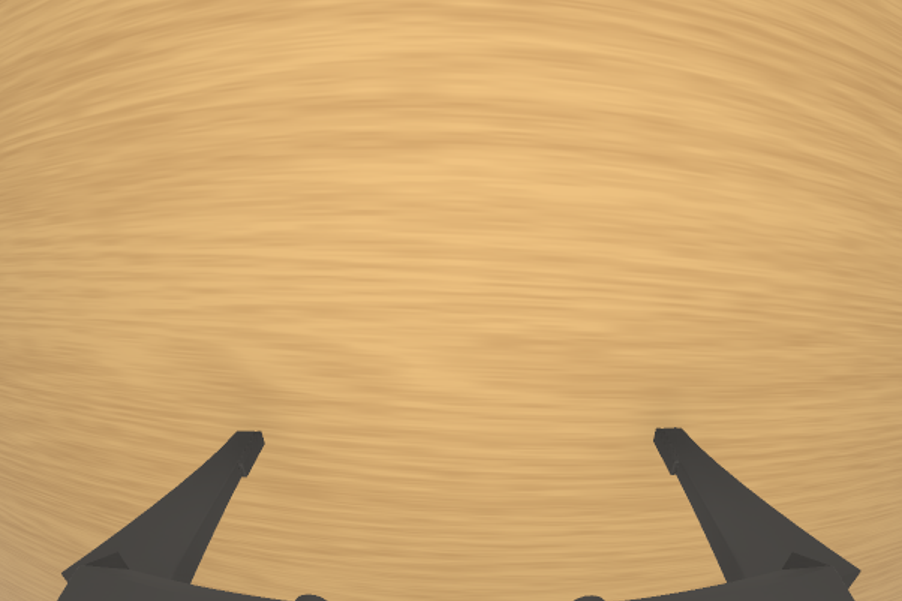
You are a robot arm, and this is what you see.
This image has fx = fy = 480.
Q: Does the ray from the fingers go within 5cm of the point at (185, 394)? (yes/no)
A: no
Q: Alignment to the point at (123, 251), two components please: lateral and vertical. Answer in cm.
A: left: 8.7cm, then up: 5.0cm
Q: How far off is the point at (81, 156) from the fingertips in each gripper direction (cm)?
A: left: 9.9cm, then up: 7.7cm, then forward: 0.7cm
Q: Tell me the distance between the camera and the point at (185, 394). Answer in cm.
A: approximately 11.7cm
Q: If the hand keeps moving straight where it points, how far until the fingertips are level with the point at (123, 251) (cm)?
A: approximately 0.6cm
